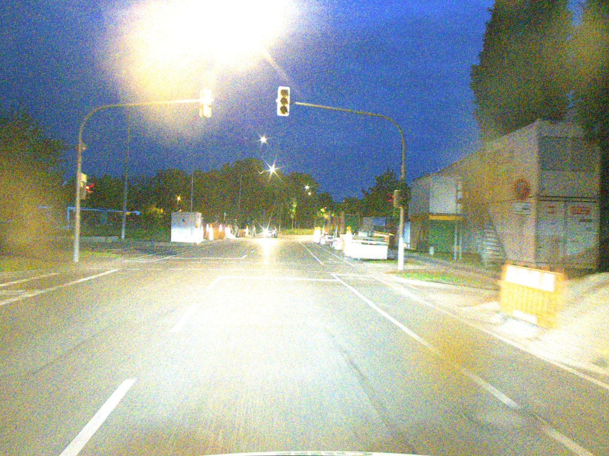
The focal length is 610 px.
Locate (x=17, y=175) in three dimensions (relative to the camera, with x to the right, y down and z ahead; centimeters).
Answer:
(-1332, -234, 2823)

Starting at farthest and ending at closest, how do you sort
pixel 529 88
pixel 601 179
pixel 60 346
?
pixel 529 88 > pixel 601 179 > pixel 60 346

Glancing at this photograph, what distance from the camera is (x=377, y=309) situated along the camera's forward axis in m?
11.2

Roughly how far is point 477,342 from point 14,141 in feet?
89.1

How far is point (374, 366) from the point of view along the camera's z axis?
22.1 ft

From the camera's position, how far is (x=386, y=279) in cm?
1809

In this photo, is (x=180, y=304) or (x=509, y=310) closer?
(x=509, y=310)

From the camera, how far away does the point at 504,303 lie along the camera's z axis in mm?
10739

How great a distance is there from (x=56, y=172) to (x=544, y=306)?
1095 inches

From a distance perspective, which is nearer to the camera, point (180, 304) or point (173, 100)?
point (180, 304)

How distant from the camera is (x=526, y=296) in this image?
10.2m

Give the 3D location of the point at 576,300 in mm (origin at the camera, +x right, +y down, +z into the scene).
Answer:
(4046, 1033, 9234)

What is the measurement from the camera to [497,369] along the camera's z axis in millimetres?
6821

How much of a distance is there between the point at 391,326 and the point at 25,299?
7045mm

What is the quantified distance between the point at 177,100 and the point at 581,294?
1736 centimetres

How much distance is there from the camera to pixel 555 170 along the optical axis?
77.7 ft

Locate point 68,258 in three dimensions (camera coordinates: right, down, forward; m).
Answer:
(-9.18, 1.12, 23.70)

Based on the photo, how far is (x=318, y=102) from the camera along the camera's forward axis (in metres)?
23.8

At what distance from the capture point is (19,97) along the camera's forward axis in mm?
29537

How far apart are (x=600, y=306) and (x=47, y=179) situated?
29443 millimetres

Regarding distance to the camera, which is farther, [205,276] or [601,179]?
[601,179]

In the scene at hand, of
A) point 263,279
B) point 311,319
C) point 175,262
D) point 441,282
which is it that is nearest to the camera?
point 311,319

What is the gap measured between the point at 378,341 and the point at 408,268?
15033 mm
